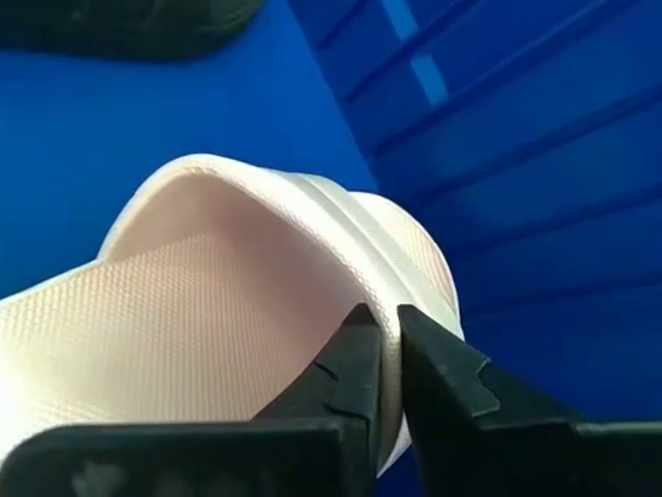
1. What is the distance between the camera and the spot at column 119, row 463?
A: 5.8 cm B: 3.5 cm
B
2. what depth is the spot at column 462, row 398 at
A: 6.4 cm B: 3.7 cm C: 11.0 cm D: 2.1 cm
A
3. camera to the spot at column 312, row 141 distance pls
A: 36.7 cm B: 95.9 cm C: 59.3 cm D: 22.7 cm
D
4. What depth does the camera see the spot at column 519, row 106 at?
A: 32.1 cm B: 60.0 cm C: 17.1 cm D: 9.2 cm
C
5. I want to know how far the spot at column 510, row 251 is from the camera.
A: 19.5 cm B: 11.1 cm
A
